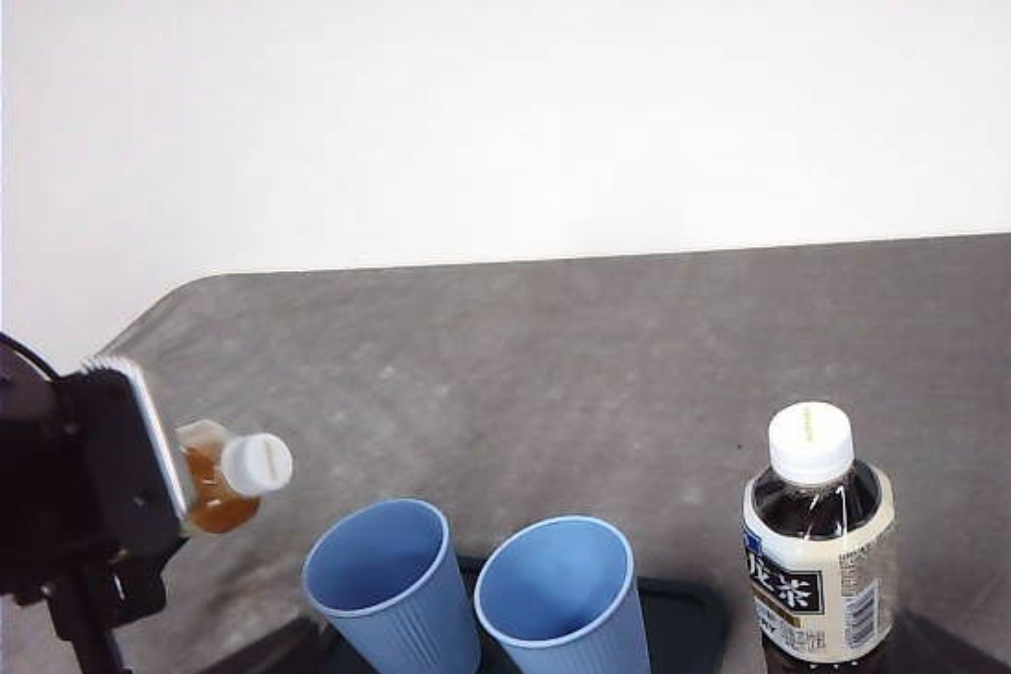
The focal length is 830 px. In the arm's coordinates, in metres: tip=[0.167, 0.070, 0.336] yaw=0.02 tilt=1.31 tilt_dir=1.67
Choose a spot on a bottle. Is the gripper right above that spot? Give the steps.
Bottle: pixel (818, 512)
Going straight down, the gripper lands: below the picture
Error right in the picture: about 0.046 m
Error up in the picture: about 0.157 m
Picture right, in the arm's axes = (cos(yaw), sin(yaw)) = (cos(0.02), sin(0.02)) = (1.000, 0.020)
Picture up, in the arm's axes = (-sin(yaw), cos(yaw)) = (-0.020, 1.000)
Move = error right * picture right + error up * picture up = 0.046 * (1.000, 0.020) + 0.157 * (-0.020, 1.000) = (0.043, 0.158) m
New position = tip + move = (0.167, 0.070) + (0.043, 0.158) = (0.210, 0.228) m
Length of the move = sqrt(0.043^2 + 0.158^2) = 0.164 m
Lined up (within 0.02 m)? 0.164 >= 0.02, so no
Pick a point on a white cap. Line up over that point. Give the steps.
White cap: pixel (808, 433)
Going straight down, the gripper lands: below the picture
Error right in the picture: about 0.049 m
Error up in the picture: about 0.170 m
Picture right, in the arm's axes = (cos(yaw), sin(yaw)) = (cos(0.02), sin(0.02)) = (1.000, 0.020)
Picture up, in the arm's axes = (-sin(yaw), cos(yaw)) = (-0.020, 1.000)
Move = error right * picture right + error up * picture up = 0.049 * (1.000, 0.020) + 0.170 * (-0.020, 1.000) = (0.046, 0.171) m
New position = tip + move = (0.167, 0.070) + (0.046, 0.171) = (0.213, 0.241) m
Length of the move = sqrt(0.046^2 + 0.171^2) = 0.177 m
Lined up already (within 0.02 m)? 0.177 >= 0.02, so no
